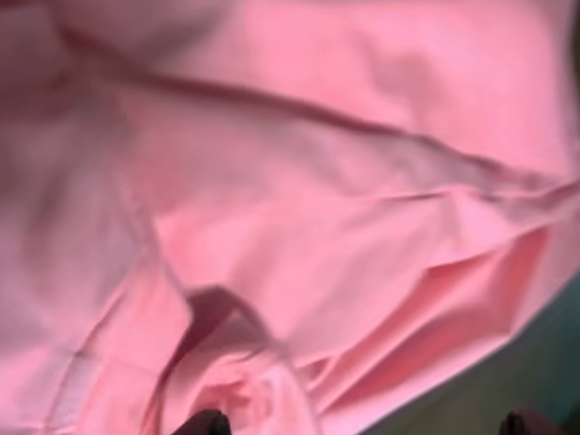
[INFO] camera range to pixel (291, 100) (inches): 7.2
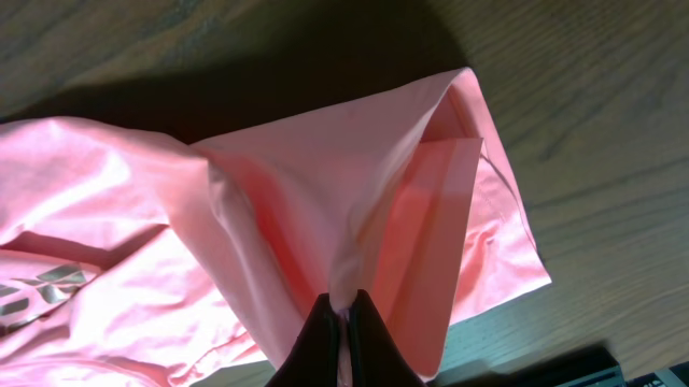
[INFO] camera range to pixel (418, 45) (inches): 8.4
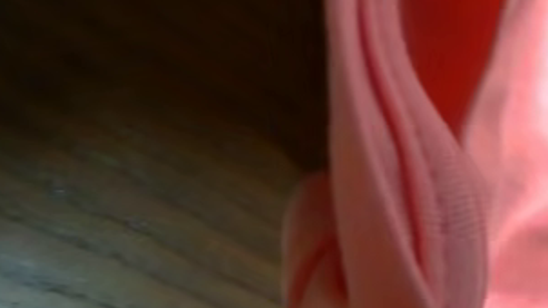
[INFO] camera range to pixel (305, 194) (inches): 4.9
